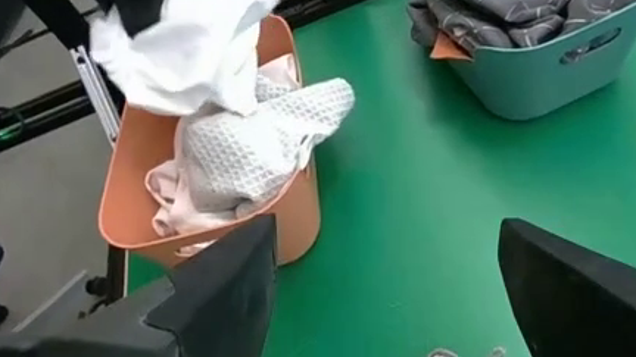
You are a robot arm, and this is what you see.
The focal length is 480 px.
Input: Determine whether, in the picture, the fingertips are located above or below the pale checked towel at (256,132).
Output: Below.
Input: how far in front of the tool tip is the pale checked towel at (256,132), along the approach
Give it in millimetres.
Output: 298 millimeters.
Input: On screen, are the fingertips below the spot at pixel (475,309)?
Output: No.
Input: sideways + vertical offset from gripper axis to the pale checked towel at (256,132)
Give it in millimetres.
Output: Left 89 millimeters, then down 72 millimeters.
